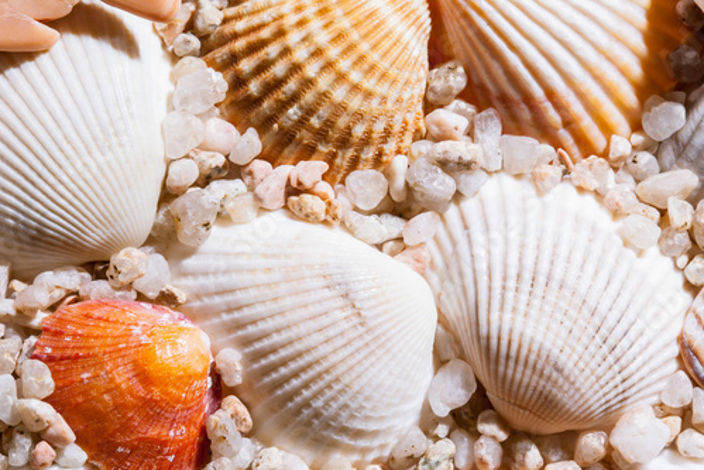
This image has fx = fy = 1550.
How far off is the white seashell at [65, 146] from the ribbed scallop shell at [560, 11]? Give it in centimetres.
5.5 cm.
